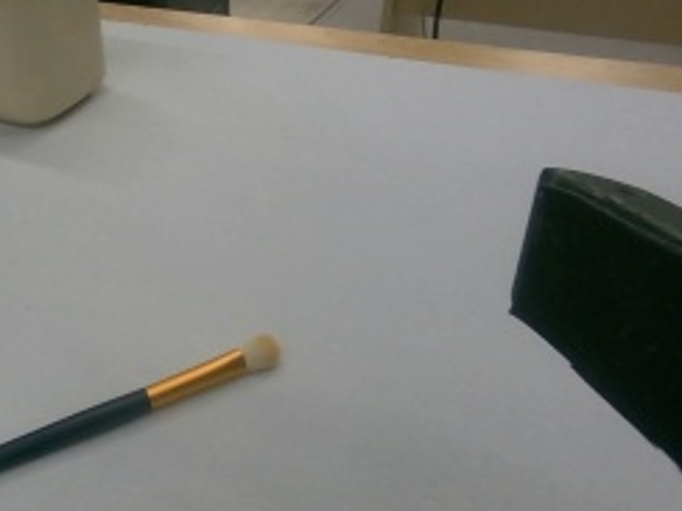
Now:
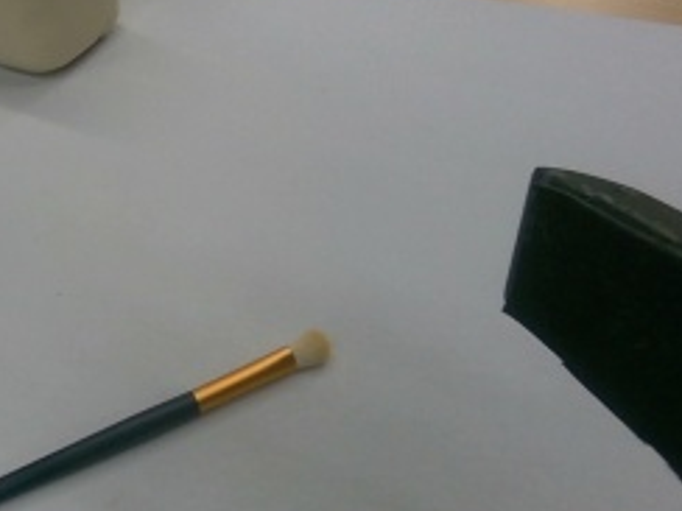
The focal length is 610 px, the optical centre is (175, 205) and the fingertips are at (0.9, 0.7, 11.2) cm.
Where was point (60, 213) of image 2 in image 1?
[38, 240]
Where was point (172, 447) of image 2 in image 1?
[123, 440]
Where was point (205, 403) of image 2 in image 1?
[157, 400]
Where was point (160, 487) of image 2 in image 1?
[108, 476]
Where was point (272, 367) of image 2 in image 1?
[223, 368]
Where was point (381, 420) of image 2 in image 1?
[328, 417]
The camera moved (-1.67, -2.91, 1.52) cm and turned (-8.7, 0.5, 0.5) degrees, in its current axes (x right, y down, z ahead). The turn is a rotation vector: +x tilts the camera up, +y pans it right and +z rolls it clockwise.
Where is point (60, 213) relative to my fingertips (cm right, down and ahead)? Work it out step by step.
Match in image 1: (38, 240)
Lens distortion: small
Corrected for the turn = (38, 240) rotated by (8.7, -0.5, -0.5) degrees = (32, 148)
Shift in y = 148 - 213 = -65 px
Pixels from centre = 148 - 205 = -57 px
Depth = (focal length * move down - pixels from centre * move ahead) / shift = (610 * (-2.91) - (-57) * 1.52) / (-65) = (-1775.1 - (-86.64)) / (-65) = -1688.46 / (-65) = 26.0 cm
Right of the camera = (x - centre x) * depth / focal length = (60 - 175) * 26.0 / 610 = -4.9 cm
Down from the camera = (y - centre y) * depth / focal length = (213 - 205) * 26.0 / 610 = 0.3 cm
From the fingertips = (right, down, depth) - fingertips = (-4.9, 0.3, 26.0) - (0.9, 0.7, 11.2) = (-5.8, -0.4, 14.8) cm
Is that point where the fingertips would close? no
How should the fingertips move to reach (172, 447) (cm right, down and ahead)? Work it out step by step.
Match in image 1: (123, 440)
Lens distortion: small
Corrected for the turn = (123, 440) rotated by (8.7, -0.5, -0.5) degrees = (122, 339)
Shift in y = 339 - 447 = -108 px
Pixels from centre = 339 - 205 = 134 px
Depth = (focal length * move down - pixels from centre * move ahead) / shift = (610 * (-2.91) - 134 * 1.52) / (-108) = (-1775.1 - 203.68) / (-108) = -1978.78 / (-108) = 18.3 cm
Right of the camera = (x - centre x) * depth / focal length = (172 - 175) * 18.3 / 610 = -0.1 cm
Down from the camera = (y - centre y) * depth / focal length = (447 - 205) * 18.3 / 610 = 7.3 cm
From the fingertips = (right, down, depth) - fingertips = (-0.1, 7.3, 18.3) - (0.9, 0.7, 11.2) = (-1.0, 6.6, 7.1) cm
Is that point where the fingertips would close? no
